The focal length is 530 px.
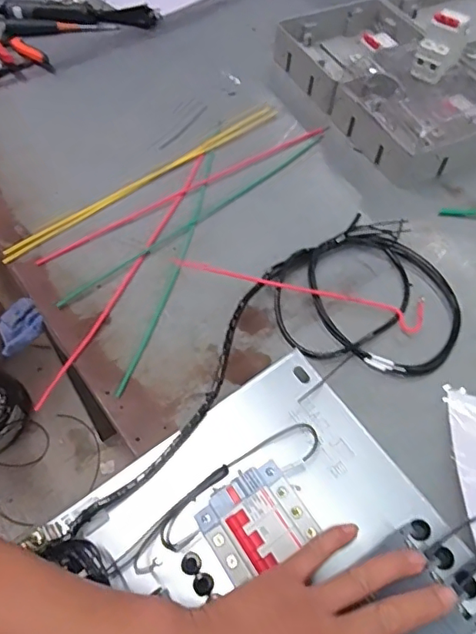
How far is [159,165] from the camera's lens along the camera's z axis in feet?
2.318

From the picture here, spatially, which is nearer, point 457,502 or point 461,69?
point 457,502

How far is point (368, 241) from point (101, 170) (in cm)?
36.2

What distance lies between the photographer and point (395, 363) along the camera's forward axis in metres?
0.548

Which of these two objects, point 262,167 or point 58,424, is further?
point 58,424

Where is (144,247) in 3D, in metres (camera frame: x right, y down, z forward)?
(-0.113, -0.085, 0.630)

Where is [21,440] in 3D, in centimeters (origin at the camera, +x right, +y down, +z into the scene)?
(-45.9, 26.2, 110.8)

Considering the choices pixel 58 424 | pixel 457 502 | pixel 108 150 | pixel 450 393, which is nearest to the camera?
pixel 457 502

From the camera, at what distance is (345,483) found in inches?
18.18

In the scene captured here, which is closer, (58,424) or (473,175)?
(473,175)

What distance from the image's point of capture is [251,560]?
37.3cm

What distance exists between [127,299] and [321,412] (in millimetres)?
249

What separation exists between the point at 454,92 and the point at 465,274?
10.40 inches

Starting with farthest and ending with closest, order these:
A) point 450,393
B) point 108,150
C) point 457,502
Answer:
1. point 108,150
2. point 450,393
3. point 457,502

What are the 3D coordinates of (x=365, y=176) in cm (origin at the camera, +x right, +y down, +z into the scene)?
(17.4, -19.3, 72.0)

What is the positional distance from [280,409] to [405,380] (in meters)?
0.143

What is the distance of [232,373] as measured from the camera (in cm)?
53.7

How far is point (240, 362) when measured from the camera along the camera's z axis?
0.545 metres

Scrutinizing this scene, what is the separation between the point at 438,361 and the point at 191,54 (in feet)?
2.083

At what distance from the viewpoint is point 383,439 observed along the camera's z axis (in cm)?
50.8

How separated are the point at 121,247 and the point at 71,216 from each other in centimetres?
8.7

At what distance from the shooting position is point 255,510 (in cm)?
39.3

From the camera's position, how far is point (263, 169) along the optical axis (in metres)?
0.717
